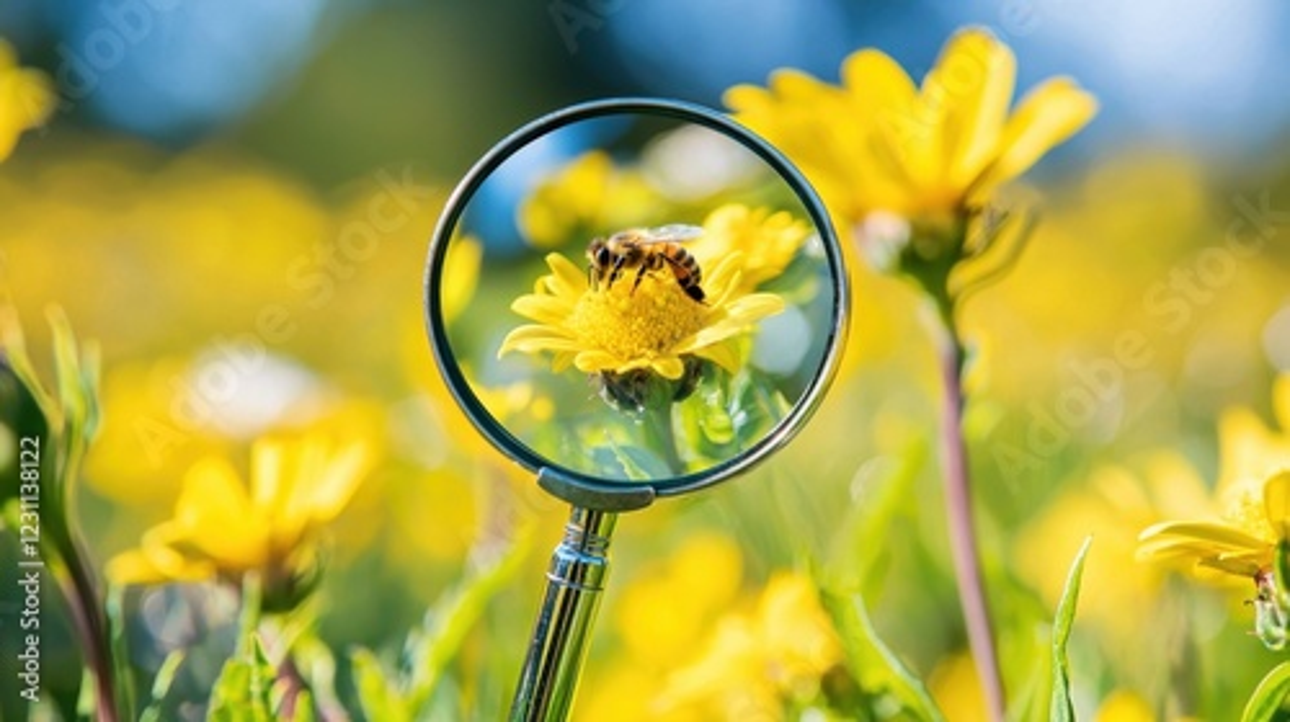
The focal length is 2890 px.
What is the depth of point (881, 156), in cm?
52.2
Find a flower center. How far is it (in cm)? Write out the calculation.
Position in the image: (638, 315)
Edge pixels: (568, 321), (708, 310)
Size in pixels = √((708 − 568)² + (321 − 310)²) = 140 px
True size ≈ 2.3 cm
Depth = focal length × true size / size in pixels = 2890 × 2.3 / 140 = 47.5 cm
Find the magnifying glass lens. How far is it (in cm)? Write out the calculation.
Position in the image: (635, 297)
Edge pixels: (429, 282), (837, 308)
Size in pixels = √((837 − 429)² + (308 − 282)²) = 409 px
True size ≈ 6.8 cm
Depth = focal length × true size / size in pixels = 2890 × 6.8 / 409 = 48.0 cm
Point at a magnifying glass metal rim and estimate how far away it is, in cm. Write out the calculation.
Position in the image: (553, 470)
Edge pixels: (584, 506), (672, 104)
Size in pixels = √((672 − 584)² + (506 − 104)²) = 412 px
True size ≈ 6.5 cm
Depth = focal length × true size / size in pixels = 2890 × 6.5 / 412 = 45.6 cm
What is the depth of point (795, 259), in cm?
47.5
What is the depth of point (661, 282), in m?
0.473
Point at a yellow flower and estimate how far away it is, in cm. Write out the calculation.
Position in the image: (914, 127)
Edge pixels: (739, 119), (1092, 114)
Size in pixels = √((1092 − 739)² + (119 − 114)²) = 353 px
True size ≈ 6.4 cm
Depth = focal length × true size / size in pixels = 2890 × 6.4 / 353 = 52.4 cm
